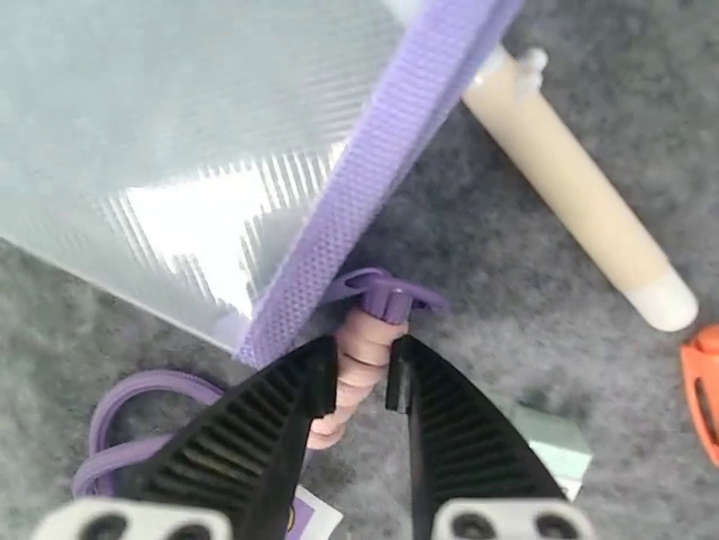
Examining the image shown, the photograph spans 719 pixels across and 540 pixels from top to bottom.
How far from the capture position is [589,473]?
0.448ft

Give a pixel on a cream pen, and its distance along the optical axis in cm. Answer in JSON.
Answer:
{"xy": [573, 191], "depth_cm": 10.8}

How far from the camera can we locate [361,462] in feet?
0.465

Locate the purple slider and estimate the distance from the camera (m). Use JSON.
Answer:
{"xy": [388, 298], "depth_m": 0.119}

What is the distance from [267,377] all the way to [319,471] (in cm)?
5.0

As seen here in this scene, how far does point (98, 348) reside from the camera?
0.138 meters

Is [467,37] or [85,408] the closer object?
[467,37]

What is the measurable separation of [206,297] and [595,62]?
0.106m

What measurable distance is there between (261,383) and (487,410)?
4.7cm

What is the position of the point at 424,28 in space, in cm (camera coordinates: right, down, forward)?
(1.0, -4.7, 9.9)

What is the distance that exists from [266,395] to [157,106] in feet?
0.230

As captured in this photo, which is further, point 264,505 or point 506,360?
point 506,360

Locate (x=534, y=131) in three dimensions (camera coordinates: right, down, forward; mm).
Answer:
(34, -29, 107)

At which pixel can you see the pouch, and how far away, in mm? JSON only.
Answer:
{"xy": [169, 135], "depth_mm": 119}

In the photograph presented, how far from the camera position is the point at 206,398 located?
138mm

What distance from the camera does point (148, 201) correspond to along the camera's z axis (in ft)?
0.407

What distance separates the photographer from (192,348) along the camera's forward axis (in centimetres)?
13.5

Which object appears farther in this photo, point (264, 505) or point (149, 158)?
point (149, 158)

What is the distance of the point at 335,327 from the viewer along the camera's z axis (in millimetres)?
131

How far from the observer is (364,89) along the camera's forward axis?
11.2 cm
